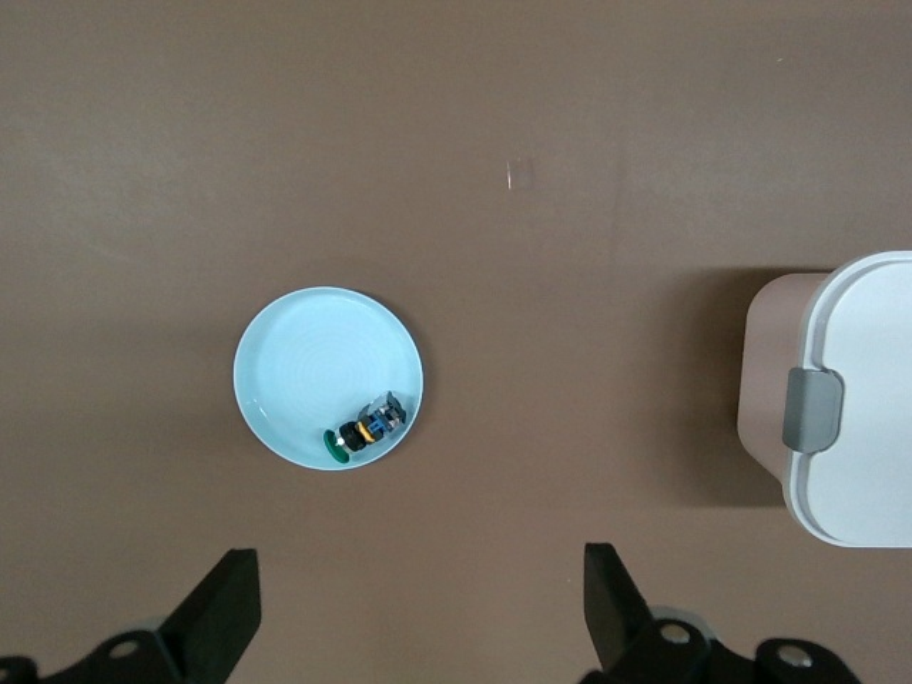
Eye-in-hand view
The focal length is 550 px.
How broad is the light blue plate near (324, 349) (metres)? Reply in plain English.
Around 0.185 meters across.

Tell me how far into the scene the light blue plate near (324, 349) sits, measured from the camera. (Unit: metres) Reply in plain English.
About 0.553 meters.

